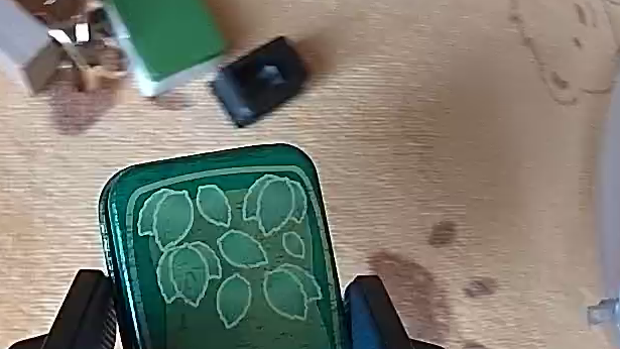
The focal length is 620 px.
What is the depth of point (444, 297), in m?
0.215
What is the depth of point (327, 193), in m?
0.216
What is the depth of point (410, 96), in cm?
23.7
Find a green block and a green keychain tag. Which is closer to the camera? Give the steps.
Green block: pixel (164, 27), depth ≈ 20.1 cm
Green keychain tag: pixel (221, 268), depth ≈ 11.2 cm
Depths: 11.2 < 20.1
Closer: green keychain tag
